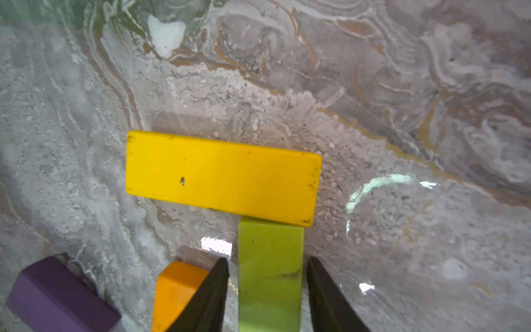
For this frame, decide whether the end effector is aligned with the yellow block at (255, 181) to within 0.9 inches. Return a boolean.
false
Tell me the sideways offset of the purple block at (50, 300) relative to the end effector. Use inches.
left: 4.9 inches
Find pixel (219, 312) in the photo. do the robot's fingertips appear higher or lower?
higher
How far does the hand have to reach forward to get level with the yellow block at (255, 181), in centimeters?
~0.7 centimeters
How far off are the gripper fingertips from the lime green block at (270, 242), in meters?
~0.021 meters
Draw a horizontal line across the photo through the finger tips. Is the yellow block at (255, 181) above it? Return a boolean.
true
